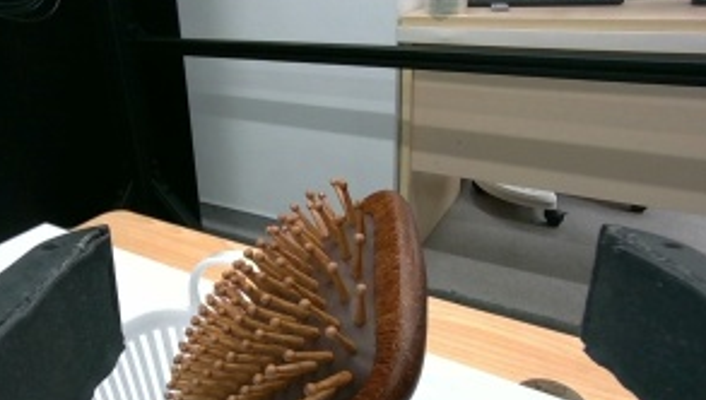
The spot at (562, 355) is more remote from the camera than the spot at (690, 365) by 34.2 centimetres.
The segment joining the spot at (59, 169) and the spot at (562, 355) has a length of 149.5 centimetres.
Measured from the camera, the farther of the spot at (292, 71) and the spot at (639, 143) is the spot at (292, 71).
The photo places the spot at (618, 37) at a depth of 113.8 centimetres.
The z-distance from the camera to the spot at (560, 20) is 119.0 centimetres.
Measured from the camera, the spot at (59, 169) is 147.8 centimetres away.
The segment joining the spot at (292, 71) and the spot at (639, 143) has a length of 90.0 centimetres.
